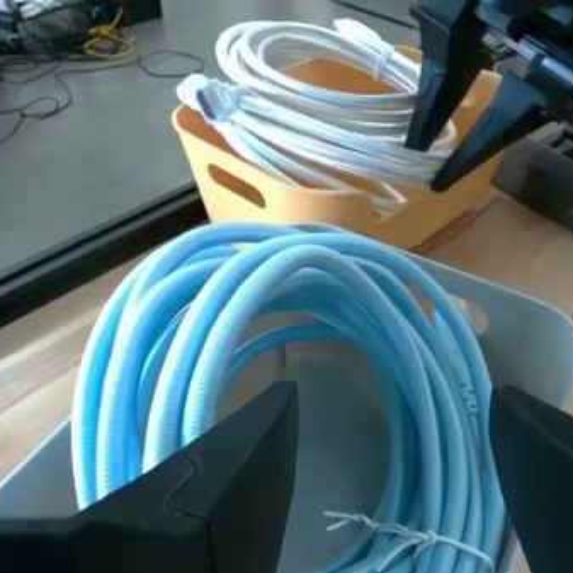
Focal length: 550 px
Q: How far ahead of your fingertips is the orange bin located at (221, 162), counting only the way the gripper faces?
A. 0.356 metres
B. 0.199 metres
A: B
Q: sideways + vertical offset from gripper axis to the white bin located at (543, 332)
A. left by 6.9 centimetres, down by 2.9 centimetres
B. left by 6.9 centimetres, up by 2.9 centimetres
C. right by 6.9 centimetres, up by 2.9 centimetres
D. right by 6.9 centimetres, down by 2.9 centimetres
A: D
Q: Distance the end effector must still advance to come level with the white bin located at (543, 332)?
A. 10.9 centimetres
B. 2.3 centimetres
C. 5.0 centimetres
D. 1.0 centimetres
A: A
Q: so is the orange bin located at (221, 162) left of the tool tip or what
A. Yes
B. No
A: A
